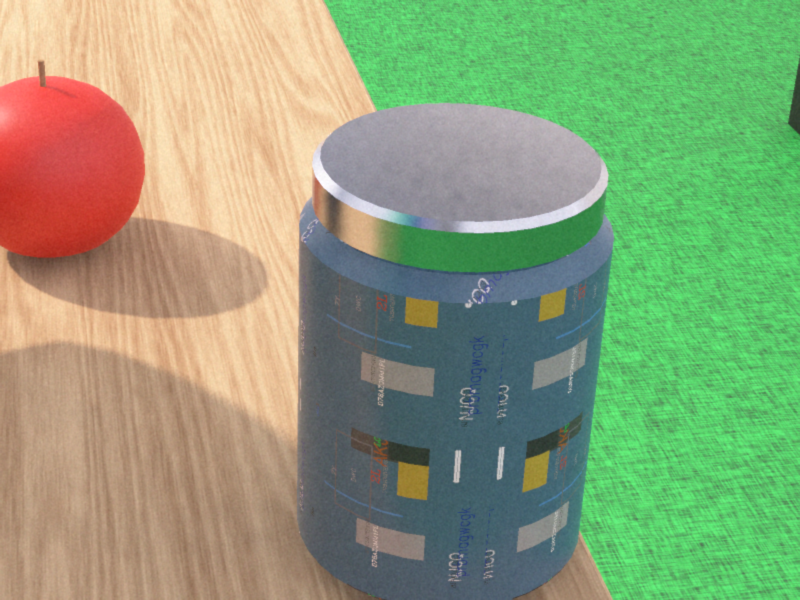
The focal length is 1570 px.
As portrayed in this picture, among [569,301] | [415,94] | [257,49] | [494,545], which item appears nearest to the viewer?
[569,301]

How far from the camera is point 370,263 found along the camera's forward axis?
39.8 centimetres

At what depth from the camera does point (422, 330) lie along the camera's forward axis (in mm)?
395

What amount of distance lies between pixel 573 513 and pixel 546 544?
1.4 cm

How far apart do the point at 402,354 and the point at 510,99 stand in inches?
99.36

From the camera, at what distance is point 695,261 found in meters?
2.364

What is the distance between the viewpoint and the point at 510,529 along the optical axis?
1.411 ft

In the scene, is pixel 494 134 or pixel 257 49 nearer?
pixel 494 134

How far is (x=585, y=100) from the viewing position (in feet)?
9.503

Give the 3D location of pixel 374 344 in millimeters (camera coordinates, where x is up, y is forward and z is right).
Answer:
(-11, 403, -7)

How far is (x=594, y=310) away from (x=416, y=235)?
5.8 cm

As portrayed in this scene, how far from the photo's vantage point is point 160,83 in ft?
2.560

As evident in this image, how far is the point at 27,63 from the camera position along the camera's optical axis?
79.7 cm

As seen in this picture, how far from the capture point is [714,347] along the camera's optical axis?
214.8cm

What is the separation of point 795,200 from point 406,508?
2.242 metres

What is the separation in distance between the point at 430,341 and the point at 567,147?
70 mm

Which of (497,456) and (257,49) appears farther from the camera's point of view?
(257,49)

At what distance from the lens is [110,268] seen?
24.20 inches

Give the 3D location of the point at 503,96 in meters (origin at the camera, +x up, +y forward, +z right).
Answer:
(0.375, 2.898, 0.191)

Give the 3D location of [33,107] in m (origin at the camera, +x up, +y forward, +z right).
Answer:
(0.072, 0.584, -0.136)

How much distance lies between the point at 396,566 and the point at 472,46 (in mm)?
2748

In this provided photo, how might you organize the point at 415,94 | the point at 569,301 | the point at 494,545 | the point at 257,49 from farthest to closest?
the point at 415,94 → the point at 257,49 → the point at 494,545 → the point at 569,301
